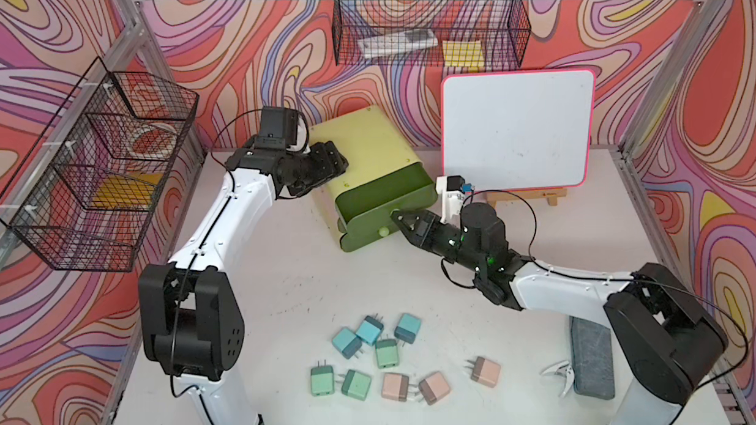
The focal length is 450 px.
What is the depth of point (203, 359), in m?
0.494
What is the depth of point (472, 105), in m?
0.997
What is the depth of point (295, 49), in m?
1.038
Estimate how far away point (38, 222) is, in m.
0.662
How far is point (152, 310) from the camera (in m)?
0.482
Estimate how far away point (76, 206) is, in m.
0.749
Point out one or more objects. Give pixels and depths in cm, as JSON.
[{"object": "yellow item in left basket", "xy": [136, 190], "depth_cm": 72.4}, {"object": "grey box in back basket", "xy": [390, 43], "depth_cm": 90.1}, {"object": "yellow block in back basket", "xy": [474, 61], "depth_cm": 84.7}]
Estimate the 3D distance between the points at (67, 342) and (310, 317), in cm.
41.9
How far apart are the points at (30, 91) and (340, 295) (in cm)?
64.2
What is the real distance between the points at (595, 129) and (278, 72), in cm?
85.0
